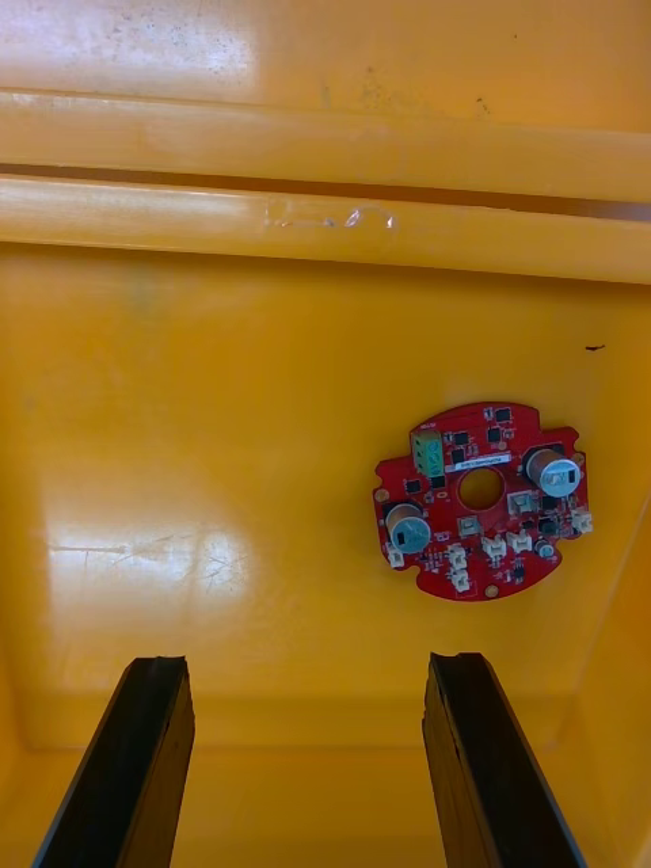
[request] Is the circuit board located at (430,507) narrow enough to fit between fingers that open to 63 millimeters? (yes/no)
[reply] No.
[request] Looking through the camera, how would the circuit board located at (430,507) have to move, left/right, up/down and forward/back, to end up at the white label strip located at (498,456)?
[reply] Right 27 millimeters; up 22 millimeters; back 4 millimeters.
